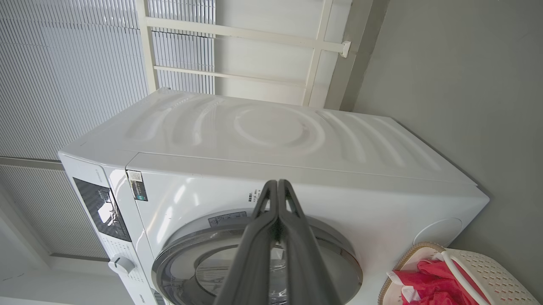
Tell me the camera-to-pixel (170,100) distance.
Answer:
I'd say 572 mm.
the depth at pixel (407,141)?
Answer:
Approximately 501 mm.
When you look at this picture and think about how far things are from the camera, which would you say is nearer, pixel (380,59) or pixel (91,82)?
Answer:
Pixel (380,59) is closer.
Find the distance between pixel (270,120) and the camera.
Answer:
Close to 516 mm.
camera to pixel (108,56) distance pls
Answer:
Its depth is about 1001 mm.
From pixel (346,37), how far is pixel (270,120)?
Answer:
789 mm or so.
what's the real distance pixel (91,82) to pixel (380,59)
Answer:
approx 1416 mm
